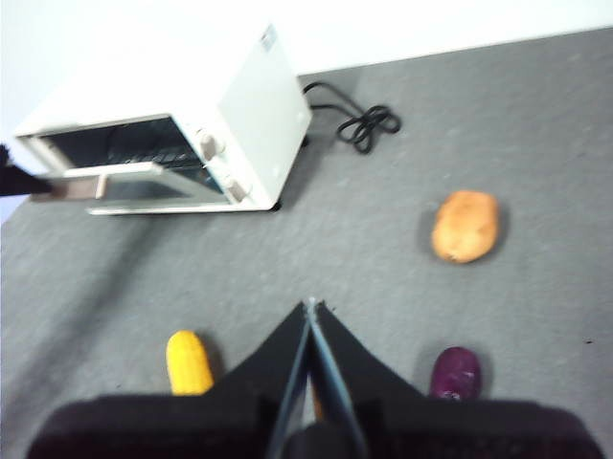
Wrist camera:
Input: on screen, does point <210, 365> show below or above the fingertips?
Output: below
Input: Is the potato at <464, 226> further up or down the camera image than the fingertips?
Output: up
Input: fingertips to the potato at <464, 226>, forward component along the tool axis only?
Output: 0.305 metres
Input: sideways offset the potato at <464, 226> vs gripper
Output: right: 0.157 metres
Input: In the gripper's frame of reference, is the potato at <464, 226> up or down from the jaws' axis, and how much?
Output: down: 0.089 metres
